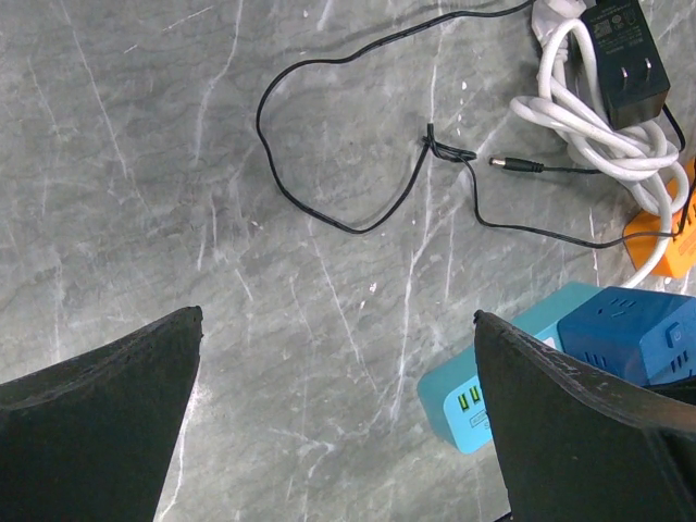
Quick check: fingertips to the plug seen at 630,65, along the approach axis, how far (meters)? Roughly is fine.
About 0.20 meters along the axis.
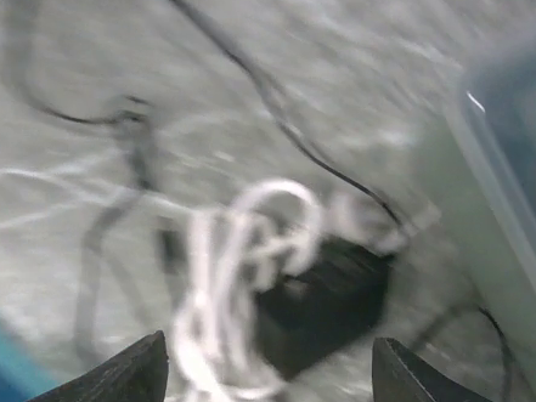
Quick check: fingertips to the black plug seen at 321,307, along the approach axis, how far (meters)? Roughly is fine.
About 0.08 meters along the axis.
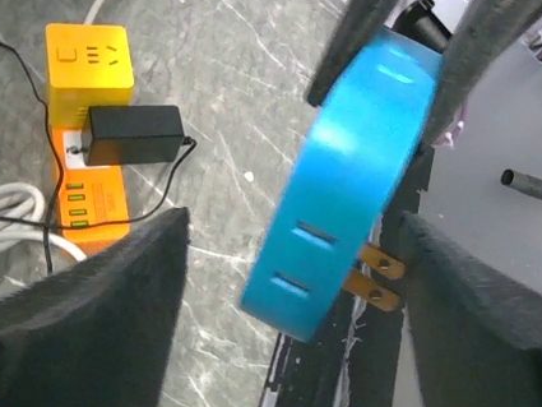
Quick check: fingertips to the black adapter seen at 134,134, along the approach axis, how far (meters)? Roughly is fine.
About 0.20 meters along the axis.
